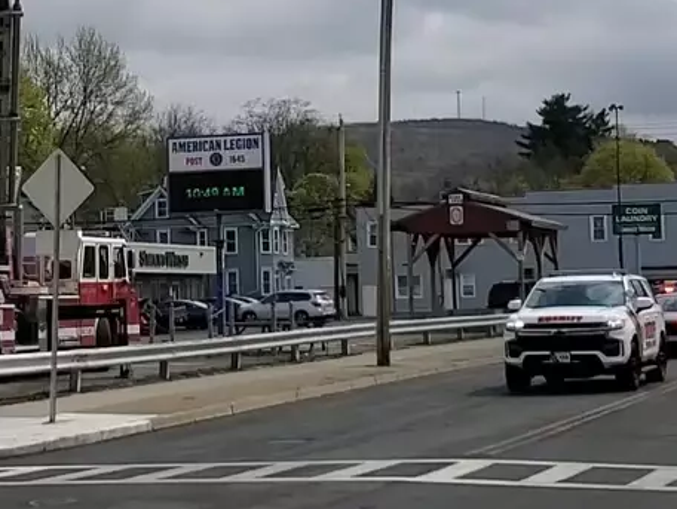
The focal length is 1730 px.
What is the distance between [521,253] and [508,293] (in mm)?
21001

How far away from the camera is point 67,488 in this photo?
15647mm

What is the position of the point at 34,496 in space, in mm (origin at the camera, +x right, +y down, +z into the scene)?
(-2656, 2123, 15119)

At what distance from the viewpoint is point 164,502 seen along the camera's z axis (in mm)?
14398

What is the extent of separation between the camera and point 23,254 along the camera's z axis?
35040 mm

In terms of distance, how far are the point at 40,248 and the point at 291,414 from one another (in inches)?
482

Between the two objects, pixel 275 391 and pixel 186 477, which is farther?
pixel 275 391

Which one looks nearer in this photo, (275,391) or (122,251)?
(275,391)

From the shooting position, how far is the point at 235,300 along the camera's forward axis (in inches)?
2730

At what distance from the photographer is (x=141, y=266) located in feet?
142

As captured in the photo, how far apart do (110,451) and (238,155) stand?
27040 millimetres

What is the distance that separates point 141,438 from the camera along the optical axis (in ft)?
70.4

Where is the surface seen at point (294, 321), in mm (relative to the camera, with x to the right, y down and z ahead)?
(-1746, 2649, 69085)

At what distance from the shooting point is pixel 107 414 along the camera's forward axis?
920 inches

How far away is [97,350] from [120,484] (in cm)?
1287

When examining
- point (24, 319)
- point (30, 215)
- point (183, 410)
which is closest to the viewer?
point (183, 410)

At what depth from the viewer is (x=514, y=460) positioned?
17.6 metres

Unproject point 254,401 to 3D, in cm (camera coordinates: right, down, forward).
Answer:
(-127, 222, 2635)

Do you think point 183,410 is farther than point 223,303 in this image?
No

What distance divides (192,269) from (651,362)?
2183cm

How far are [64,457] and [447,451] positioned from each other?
165 inches

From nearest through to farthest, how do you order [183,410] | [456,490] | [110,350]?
[456,490], [183,410], [110,350]

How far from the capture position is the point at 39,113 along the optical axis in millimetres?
77859
